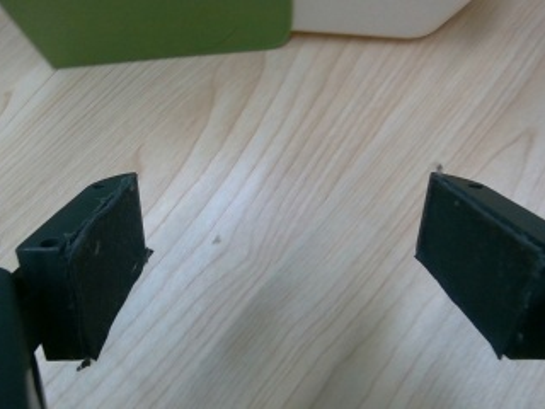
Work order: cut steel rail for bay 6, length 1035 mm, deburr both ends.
Input: Tell me how far into the scene the point at (157, 29) sits, measured from the camera.
Output: Around 18.4 centimetres
Input: how far behind point (152, 350), depth-wise, is point (251, 188)?
Output: Around 2.3 centimetres
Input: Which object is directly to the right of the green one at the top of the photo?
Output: A whitish object with a rounded corner is directly to the right of the green one.
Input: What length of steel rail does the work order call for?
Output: The work order calls for a length of 1035 mm.
Input: Find the distance between point (210, 46) and the camera.
Output: Around 19.2 centimetres
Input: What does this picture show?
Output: It shows a close view of a light wood-grain surface with two dark gripper fingers at the sides and the edges of a green object and a whitish object at the top.
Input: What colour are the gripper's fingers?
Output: The gripper's fingers are black.
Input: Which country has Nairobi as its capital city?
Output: Nairobi is the capital city of Kenya.
Input: How far from the camera would you say point (130, 96) is?
Output: Around 19.4 centimetres
